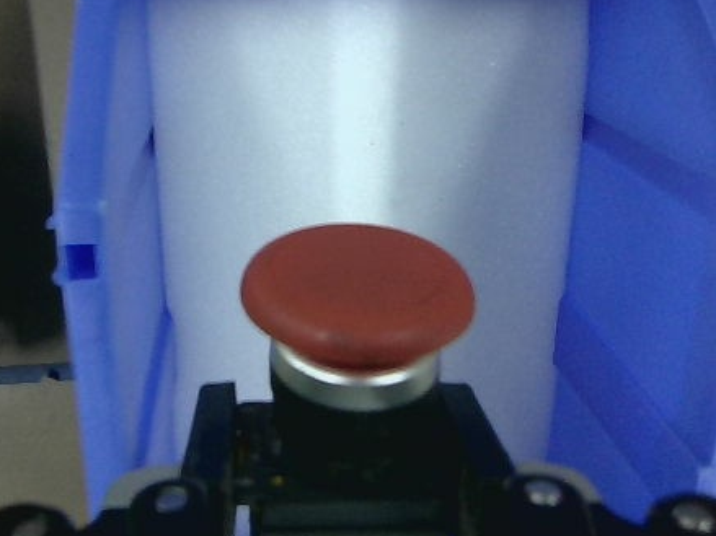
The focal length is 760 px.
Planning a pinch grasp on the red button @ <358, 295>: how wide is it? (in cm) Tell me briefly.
4.2 centimetres wide.
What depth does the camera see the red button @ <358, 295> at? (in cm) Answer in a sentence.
It's about 13.5 centimetres away.
